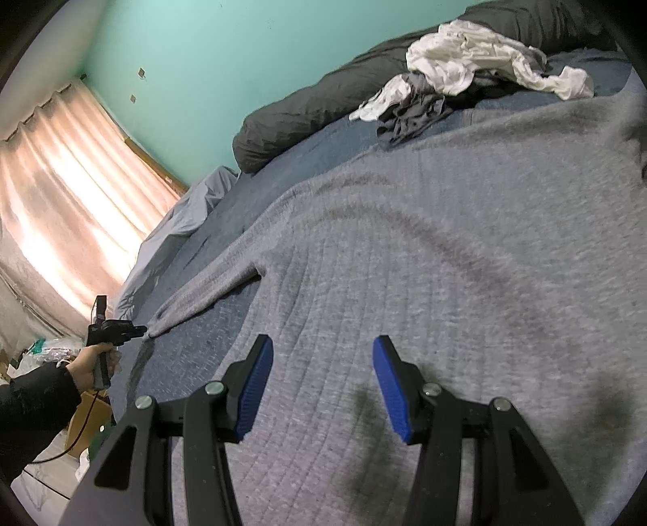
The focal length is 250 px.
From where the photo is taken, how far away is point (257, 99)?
1063 mm

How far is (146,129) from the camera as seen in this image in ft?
4.460

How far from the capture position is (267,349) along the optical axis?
10.9 cm

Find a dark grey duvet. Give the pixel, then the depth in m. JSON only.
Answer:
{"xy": [316, 105], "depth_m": 0.760}

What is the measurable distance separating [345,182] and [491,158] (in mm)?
214

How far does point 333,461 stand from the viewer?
123mm

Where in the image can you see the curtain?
(61, 211)

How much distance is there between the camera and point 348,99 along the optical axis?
2.293 ft

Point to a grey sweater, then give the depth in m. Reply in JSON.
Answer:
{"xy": [465, 251], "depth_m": 0.147}

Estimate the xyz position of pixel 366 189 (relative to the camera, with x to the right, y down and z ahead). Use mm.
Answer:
(55, -111, 302)

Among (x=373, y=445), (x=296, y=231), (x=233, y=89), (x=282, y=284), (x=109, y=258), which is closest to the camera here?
(x=373, y=445)

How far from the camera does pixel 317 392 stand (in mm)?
167

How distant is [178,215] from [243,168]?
1.867ft

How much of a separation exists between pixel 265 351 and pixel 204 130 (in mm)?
1737

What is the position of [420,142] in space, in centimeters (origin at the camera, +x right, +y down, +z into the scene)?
(13.2, -18.3, 28.4)

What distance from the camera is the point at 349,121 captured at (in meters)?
0.688

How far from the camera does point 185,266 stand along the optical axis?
0.763 meters

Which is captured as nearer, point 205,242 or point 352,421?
point 352,421

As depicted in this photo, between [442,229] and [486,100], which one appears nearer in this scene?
[442,229]

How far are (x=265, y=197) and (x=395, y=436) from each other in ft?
2.157
